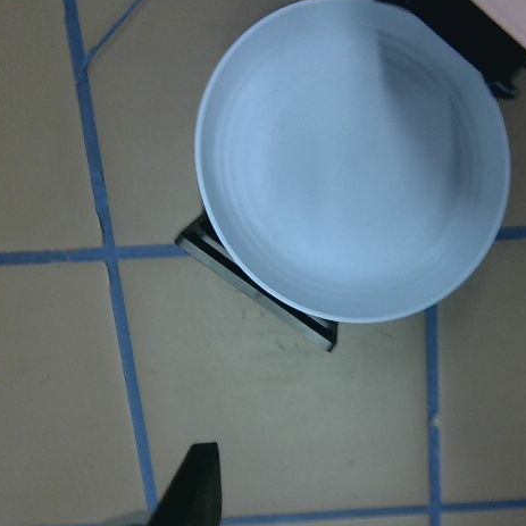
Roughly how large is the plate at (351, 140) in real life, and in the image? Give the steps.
Actual size ≈ 20.4 cm
Edge pixels: (226, 52), (472, 270)
Apparent size = √((472 - 226)² + (270 - 52)²) = 329 px
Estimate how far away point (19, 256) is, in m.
0.394
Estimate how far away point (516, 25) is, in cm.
21.0
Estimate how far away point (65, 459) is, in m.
0.437
